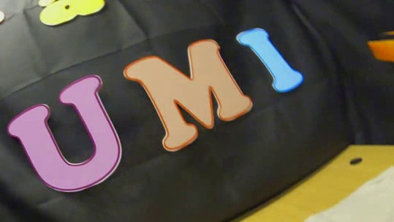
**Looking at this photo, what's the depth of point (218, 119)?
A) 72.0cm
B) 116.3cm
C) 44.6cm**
A) 72.0cm

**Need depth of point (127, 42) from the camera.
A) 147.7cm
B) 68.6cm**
B) 68.6cm

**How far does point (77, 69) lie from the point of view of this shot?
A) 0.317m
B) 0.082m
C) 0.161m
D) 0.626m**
D) 0.626m

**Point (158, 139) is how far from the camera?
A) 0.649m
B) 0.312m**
A) 0.649m

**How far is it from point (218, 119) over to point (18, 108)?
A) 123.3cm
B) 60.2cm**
B) 60.2cm

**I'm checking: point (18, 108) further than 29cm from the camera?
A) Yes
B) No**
A) Yes

